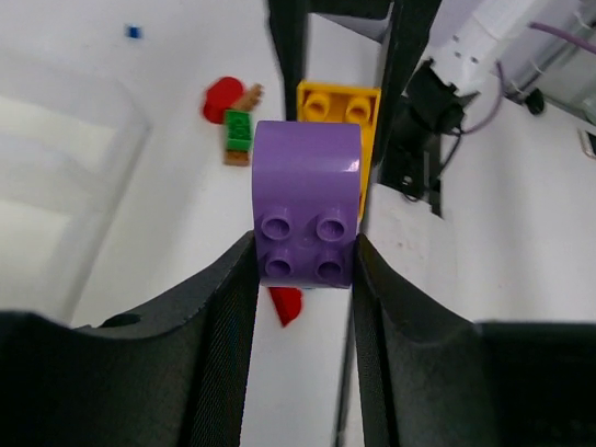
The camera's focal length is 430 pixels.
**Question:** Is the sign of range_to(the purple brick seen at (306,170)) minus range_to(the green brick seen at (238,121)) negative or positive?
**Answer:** negative

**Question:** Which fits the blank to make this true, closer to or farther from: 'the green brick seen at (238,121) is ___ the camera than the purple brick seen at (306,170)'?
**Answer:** farther from

